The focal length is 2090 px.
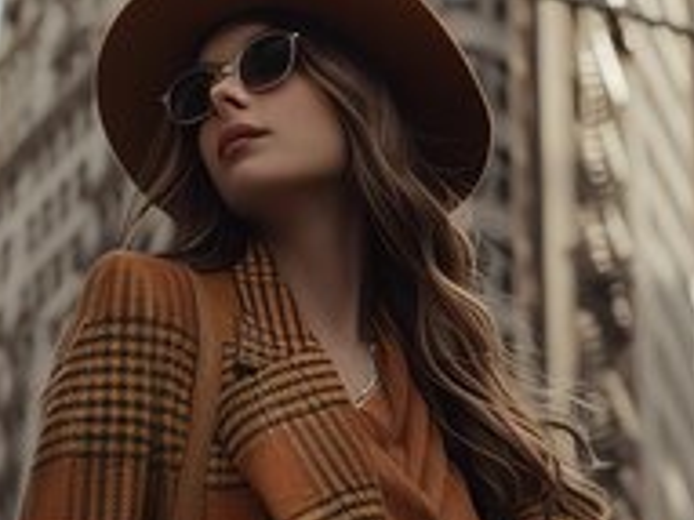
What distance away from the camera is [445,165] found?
407 cm

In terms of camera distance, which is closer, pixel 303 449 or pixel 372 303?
pixel 303 449

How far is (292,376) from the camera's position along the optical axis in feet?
11.1

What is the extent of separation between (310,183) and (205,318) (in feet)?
1.32

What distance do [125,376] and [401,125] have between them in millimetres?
863

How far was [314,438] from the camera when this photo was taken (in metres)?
3.28

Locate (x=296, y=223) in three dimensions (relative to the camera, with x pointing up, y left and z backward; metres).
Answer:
(0.07, 0.09, -3.78)

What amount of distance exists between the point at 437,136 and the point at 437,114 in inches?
2.2

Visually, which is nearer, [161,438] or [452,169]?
[161,438]

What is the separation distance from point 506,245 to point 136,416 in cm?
5874

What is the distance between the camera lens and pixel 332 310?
3.76 metres

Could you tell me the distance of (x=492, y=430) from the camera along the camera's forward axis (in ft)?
12.0

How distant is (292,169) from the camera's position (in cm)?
370

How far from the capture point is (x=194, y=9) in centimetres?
388

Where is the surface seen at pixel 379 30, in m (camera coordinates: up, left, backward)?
(0.42, -0.06, -3.85)

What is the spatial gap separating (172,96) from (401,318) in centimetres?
58

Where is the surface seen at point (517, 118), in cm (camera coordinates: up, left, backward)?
(446, -538, -6575)

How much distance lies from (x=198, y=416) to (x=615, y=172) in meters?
76.5

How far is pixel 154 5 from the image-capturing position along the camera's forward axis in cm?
386

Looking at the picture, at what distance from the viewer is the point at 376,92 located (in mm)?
3839
